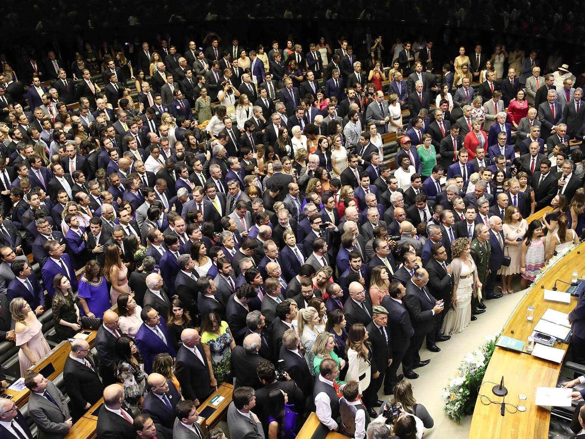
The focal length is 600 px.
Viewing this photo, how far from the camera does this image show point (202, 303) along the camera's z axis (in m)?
6.74

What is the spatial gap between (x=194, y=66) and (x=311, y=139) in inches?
207

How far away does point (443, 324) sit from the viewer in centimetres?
785

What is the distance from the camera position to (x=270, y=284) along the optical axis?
6603mm

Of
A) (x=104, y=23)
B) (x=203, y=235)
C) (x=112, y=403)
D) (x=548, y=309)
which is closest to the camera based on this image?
(x=112, y=403)

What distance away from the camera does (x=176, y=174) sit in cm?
983

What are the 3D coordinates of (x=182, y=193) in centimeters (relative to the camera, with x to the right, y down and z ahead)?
(-165, -40, 909)

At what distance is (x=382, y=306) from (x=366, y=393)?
1.00 meters

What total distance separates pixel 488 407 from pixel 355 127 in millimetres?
6871

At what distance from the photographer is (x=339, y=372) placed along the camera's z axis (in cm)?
587

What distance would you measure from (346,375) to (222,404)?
1322 mm

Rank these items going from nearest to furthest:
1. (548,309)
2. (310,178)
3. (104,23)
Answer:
(548,309)
(310,178)
(104,23)

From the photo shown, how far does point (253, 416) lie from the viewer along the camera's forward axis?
17.5 ft

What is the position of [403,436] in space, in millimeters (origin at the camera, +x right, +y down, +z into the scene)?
(898, 1759, 4837)

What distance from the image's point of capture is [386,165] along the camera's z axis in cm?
1045

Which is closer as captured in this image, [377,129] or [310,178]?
[310,178]

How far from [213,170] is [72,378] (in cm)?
424

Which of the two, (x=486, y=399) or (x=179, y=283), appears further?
(x=179, y=283)

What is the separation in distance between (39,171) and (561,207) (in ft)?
25.7

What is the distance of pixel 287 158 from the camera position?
32.4 ft

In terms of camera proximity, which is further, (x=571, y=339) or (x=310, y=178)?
(x=310, y=178)

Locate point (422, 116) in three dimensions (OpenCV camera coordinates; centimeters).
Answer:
(239, -189, 1096)

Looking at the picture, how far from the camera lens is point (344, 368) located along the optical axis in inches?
236
